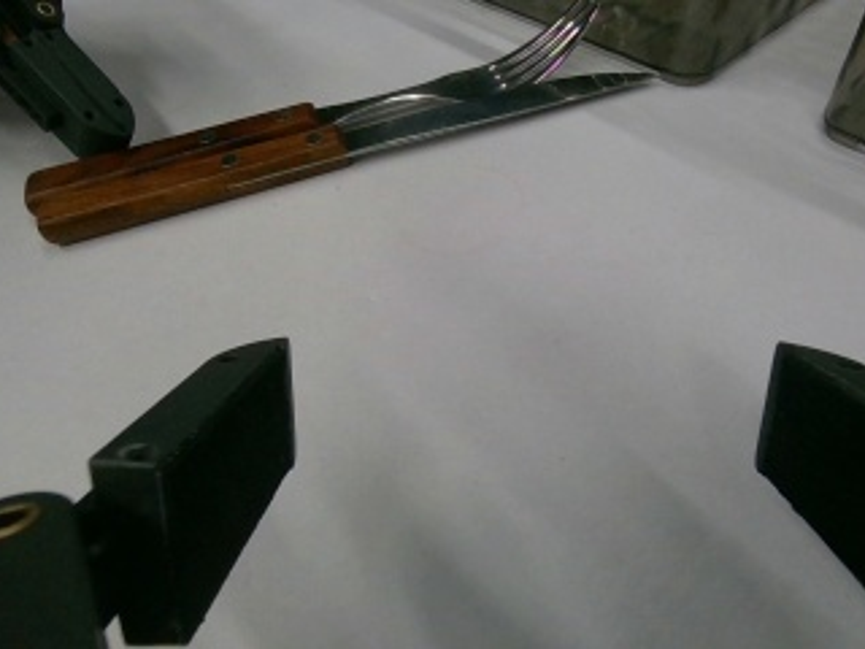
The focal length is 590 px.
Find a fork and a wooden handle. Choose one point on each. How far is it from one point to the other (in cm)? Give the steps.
Fork: at (528, 63), depth ≈ 21.2 cm
Wooden handle: at (98, 196), depth ≈ 18.3 cm
Offset across the image ≈ 14.8 cm
Depth offset = 21.2 − 18.3 = 2.9 cm
Straight-line distance = √(offset across the image² + depth offset²) = √(14.8² + 2.9²) = 15.1 cm
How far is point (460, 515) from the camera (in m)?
0.118
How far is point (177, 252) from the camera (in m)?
0.177
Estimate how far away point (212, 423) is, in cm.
6.8
